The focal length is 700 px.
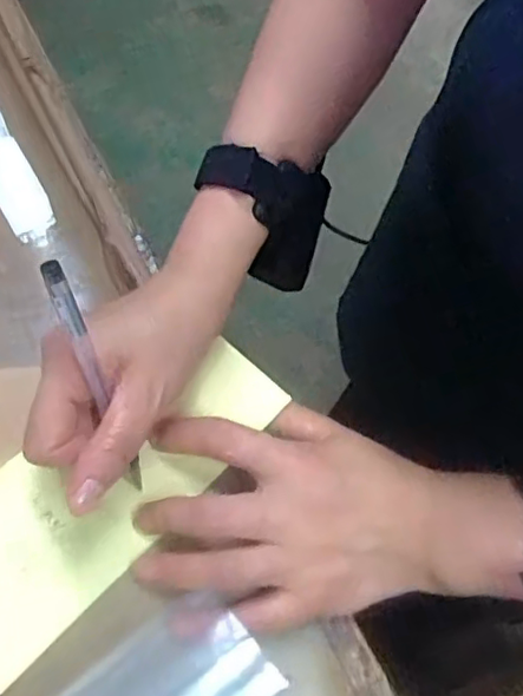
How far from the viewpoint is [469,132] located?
46.6 centimetres

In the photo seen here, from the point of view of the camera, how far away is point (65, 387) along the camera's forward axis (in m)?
0.314

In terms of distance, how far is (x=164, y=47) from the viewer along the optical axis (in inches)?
66.79

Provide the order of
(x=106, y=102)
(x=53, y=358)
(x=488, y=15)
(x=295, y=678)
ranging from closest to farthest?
(x=53, y=358) → (x=295, y=678) → (x=488, y=15) → (x=106, y=102)

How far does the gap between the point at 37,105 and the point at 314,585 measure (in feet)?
1.149

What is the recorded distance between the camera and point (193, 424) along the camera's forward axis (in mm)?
358

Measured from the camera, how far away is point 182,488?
370 mm

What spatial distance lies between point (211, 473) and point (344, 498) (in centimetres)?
6.7

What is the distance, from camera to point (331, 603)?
352 millimetres

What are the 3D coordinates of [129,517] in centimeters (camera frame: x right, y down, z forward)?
(-6.7, 8.2, 36.7)

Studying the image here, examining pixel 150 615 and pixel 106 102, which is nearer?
pixel 150 615

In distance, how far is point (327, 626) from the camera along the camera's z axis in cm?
36.1

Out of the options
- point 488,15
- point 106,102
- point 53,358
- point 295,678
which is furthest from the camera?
point 106,102

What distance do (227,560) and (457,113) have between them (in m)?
0.336

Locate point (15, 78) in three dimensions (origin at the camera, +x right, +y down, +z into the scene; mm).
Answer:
(-176, -194, 469)

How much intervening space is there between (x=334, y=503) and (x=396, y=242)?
28.2cm

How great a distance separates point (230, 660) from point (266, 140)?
240 mm

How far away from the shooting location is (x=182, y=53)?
170.2cm

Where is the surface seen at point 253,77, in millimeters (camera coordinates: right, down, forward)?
(-4, -149, 367)

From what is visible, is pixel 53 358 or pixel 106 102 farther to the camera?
pixel 106 102

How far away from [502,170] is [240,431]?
0.237 meters

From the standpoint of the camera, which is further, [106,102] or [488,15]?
[106,102]

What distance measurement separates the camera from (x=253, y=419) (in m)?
0.380
